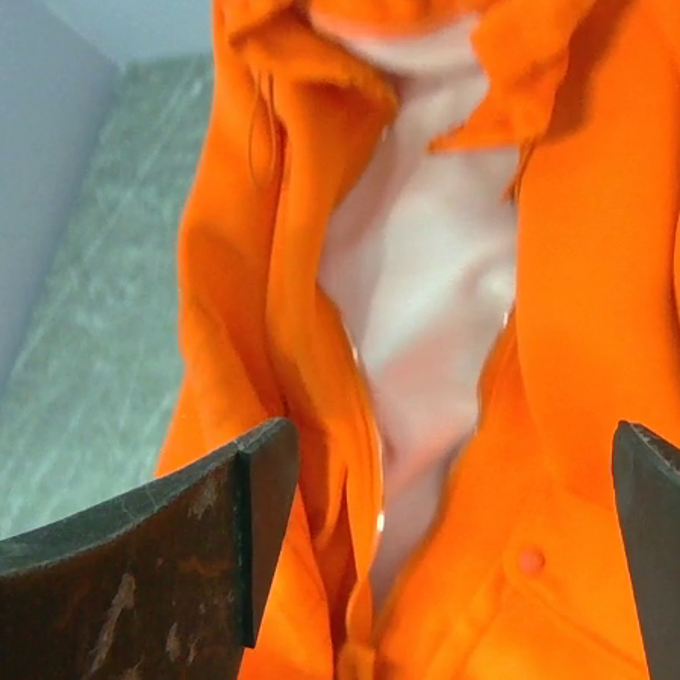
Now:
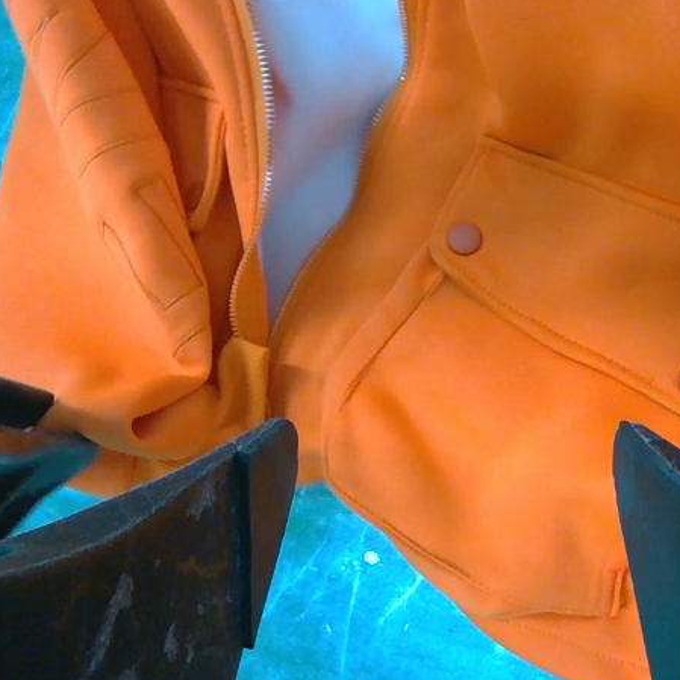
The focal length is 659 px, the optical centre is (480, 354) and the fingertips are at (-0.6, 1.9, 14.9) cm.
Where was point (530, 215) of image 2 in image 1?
[582, 547]
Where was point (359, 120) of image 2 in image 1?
[443, 461]
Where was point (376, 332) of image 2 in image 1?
[463, 637]
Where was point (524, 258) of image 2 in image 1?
[579, 579]
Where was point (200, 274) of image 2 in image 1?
[322, 590]
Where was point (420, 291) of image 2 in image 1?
[496, 603]
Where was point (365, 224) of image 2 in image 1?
[449, 541]
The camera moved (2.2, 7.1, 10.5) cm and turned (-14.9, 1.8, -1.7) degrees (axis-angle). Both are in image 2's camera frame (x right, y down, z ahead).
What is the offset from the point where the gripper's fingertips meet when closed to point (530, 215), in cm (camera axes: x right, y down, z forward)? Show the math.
Same point in image 1: (582, 547)
Lens distortion: small
Without the rotation = (582, 547) rotated by (14.9, -1.8, 1.7) degrees = (554, 372)
Parallax in y = 372 − 215 = 157 px
Pixels from centre = 372 − 354 = 18 px
Depth = (focal length × move down − pixels from centre × move ahead) ÷ parallax = (659 × 7.1 − 18 × 10.5) ÷ 157 = (4678.9 − 189) ÷ 157 = 4489.9 ÷ 157 = 28.6 cm
Right of the camera = (x − centre x) × depth ÷ focal length = (530 − 480) × 28.6 ÷ 659 = 2.2 cm
Down from the camera = (y − centre y) × depth ÷ focal length = (215 − 354) × 28.6 ÷ 659 = -6.0 cm
Offset = (right, down, depth) − fingertips = (2.2, -6.0, 28.6) − (-0.6, 1.9, 14.9) = (2.8, -7.9, 13.7) cm
Is that point where the fingertips would close? no
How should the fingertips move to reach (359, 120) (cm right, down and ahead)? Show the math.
Same point in image 1: (443, 461)
Lens distortion: small
Without the rotation = (443, 461) rotated by (14.9, -1.8, 1.7) degrees = (422, 287)
Parallax in y = 287 − 120 = 167 px
Pixels from centre = 287 − 354 = -67 px
Depth = (focal length × move down − pixels from centre × move ahead) ÷ parallax = (659 × 7.1 − (-67) × 10.5) ÷ 167 = (4678.9 − (-703.5)) ÷ 167 = 5382.4 ÷ 167 = 32.2 cm
Right of the camera = (x − centre x) × depth ÷ focal length = (359 − 480) × 32.2 ÷ 659 = -5.9 cm
Down from the camera = (y − centre y) × depth ÷ focal length = (120 − 354) × 32.2 ÷ 659 = -11.4 cm
Offset = (right, down, depth) − fingertips = (-5.9, -11.4, 32.2) − (-0.6, 1.9, 14.9) = (-5.3, -13.3, 17.3) cm
Is that point where the fingertips would close? no
